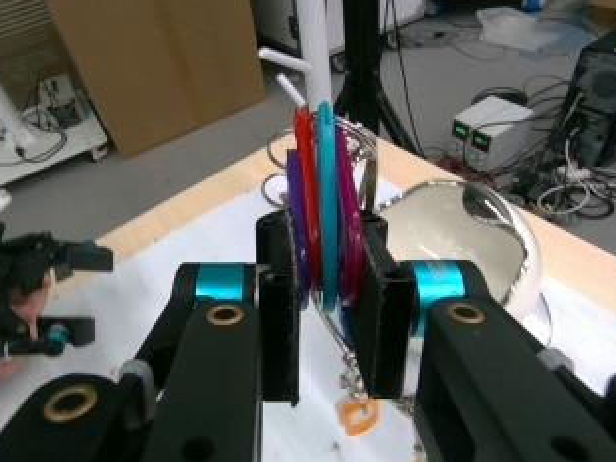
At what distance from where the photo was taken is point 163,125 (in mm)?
1845

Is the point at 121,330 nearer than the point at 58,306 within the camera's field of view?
Yes

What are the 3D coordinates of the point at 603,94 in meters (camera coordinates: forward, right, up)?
(1.339, 0.869, 0.405)

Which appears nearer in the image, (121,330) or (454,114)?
(121,330)

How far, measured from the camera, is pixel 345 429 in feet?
1.048

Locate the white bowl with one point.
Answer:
(488, 238)

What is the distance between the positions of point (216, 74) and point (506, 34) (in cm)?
147.9

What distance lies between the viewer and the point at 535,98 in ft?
6.039

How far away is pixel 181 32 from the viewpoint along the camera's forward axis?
167.4 cm

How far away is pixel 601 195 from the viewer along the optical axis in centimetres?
136.6

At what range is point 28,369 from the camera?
0.389 meters

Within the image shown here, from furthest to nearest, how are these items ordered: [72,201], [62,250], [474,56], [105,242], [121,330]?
1. [474,56]
2. [72,201]
3. [105,242]
4. [121,330]
5. [62,250]

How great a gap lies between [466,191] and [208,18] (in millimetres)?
1698

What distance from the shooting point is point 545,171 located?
144.5 cm

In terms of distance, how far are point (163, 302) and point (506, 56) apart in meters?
2.203

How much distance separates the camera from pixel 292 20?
2061 mm

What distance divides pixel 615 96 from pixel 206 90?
146.4cm

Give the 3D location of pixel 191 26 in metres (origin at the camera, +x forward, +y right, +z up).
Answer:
(1.685, -0.470, 0.819)
